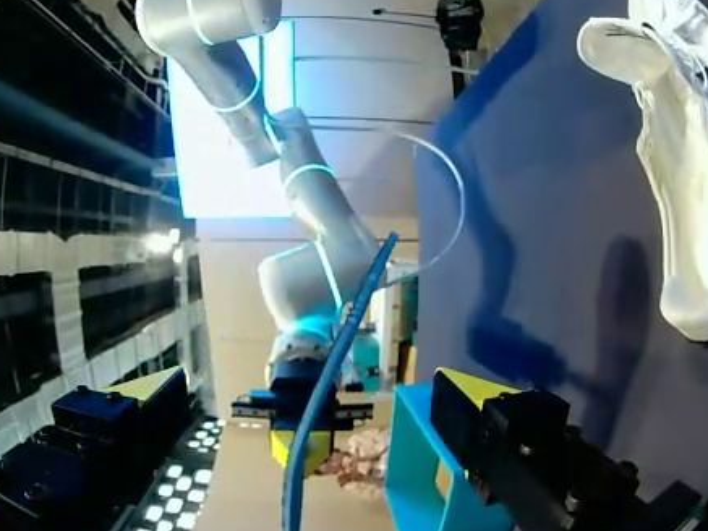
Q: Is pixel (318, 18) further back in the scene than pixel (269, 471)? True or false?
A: false
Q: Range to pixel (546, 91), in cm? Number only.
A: 38
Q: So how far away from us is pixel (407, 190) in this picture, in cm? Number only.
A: 224
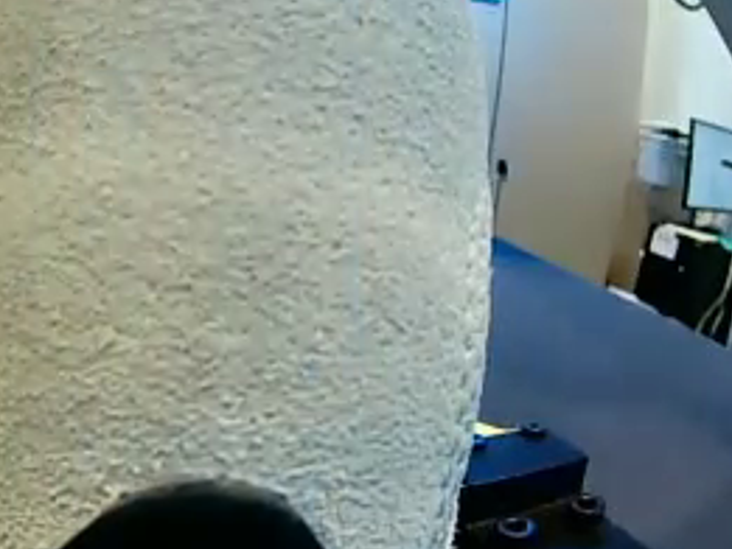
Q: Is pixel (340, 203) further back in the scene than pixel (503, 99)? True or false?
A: false
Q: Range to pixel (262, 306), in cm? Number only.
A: 5
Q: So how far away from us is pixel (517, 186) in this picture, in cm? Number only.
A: 256
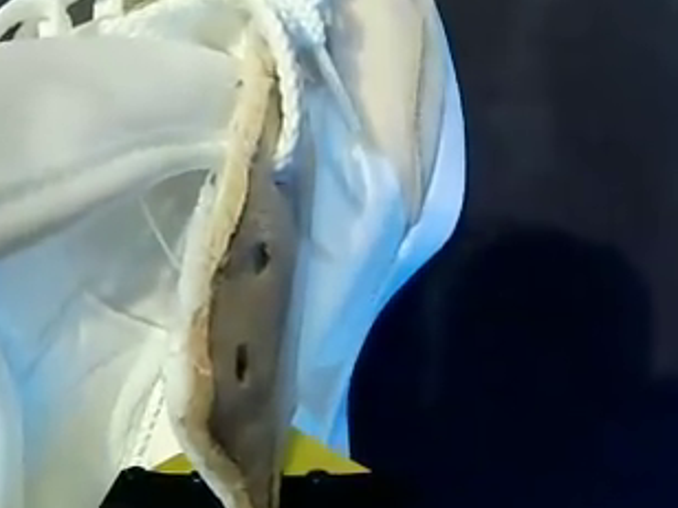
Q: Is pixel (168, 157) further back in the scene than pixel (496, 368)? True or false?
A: false
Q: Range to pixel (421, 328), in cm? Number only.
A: 15
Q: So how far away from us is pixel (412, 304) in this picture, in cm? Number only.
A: 15
